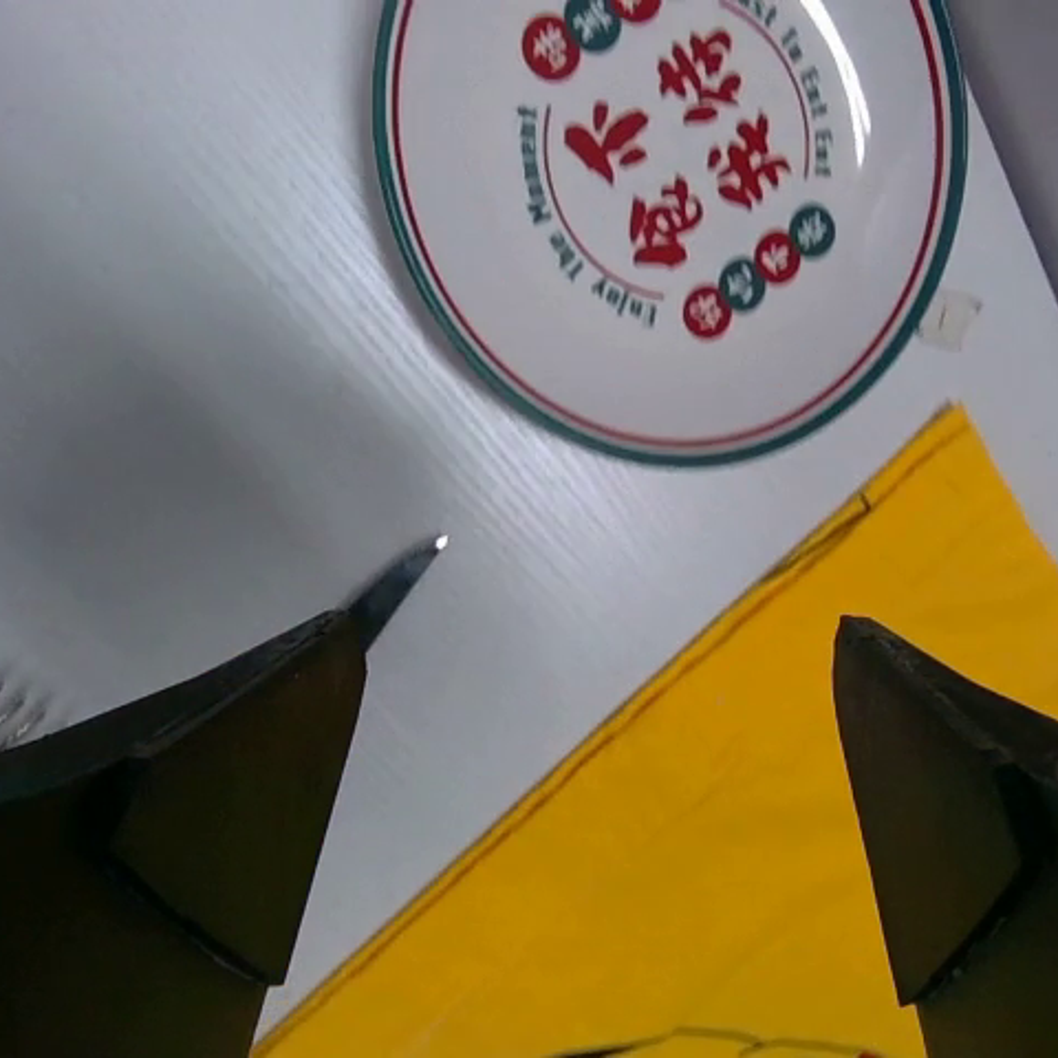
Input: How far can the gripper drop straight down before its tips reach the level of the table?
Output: 149 mm
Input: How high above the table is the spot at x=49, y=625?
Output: 0 mm
